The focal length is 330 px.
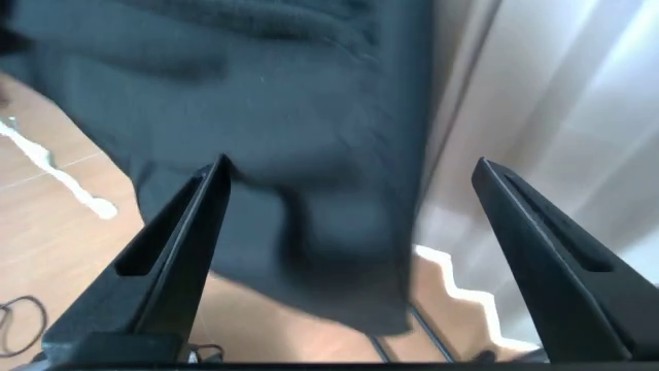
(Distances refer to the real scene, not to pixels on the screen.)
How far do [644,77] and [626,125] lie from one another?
0.074 metres

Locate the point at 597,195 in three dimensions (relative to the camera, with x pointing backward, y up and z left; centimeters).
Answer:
(-58.0, -1.6, -48.7)

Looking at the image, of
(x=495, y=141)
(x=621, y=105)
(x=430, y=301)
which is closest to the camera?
(x=621, y=105)

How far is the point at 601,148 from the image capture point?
0.536 metres

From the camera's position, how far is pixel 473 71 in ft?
2.214

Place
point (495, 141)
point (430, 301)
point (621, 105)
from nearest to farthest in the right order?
point (621, 105)
point (495, 141)
point (430, 301)

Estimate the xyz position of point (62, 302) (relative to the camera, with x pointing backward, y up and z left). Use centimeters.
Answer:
(-102.0, -36.4, 82.8)

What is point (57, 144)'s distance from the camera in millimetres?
1400

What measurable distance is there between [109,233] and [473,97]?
4.045 feet

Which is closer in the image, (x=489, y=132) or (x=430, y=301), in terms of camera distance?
(x=489, y=132)

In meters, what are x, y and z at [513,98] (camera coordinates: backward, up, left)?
(-0.627, 0.169, -0.360)

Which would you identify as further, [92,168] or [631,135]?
[92,168]

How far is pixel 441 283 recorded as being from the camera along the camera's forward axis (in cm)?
109.3

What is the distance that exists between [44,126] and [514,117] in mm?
1838

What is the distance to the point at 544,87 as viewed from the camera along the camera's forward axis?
56.5 centimetres

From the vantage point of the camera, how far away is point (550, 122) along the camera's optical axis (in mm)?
589

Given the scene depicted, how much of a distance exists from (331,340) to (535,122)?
80.7cm

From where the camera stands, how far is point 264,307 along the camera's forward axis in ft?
3.491

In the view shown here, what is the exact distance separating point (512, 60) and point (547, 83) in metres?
0.075

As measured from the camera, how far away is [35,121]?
1480mm

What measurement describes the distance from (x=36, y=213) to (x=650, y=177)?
5.643 feet

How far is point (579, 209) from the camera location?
0.624 meters

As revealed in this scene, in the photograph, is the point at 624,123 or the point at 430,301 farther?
the point at 430,301
